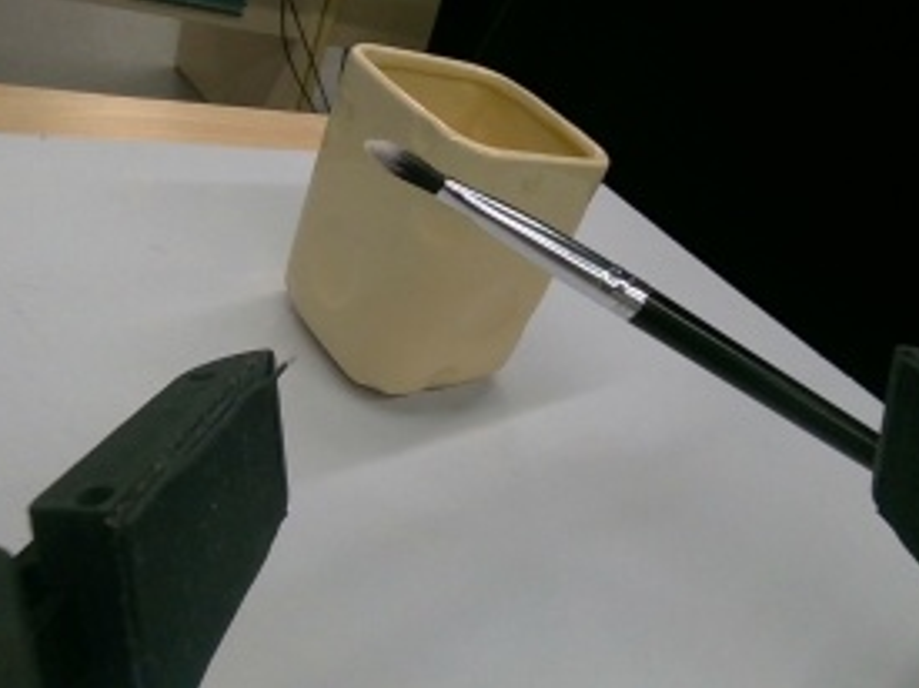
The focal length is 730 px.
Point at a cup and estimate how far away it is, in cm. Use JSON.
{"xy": [439, 245], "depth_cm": 23.7}
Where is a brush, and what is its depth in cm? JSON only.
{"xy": [579, 272], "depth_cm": 12.5}
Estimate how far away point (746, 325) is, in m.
0.482
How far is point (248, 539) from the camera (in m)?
0.082
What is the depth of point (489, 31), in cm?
133.0
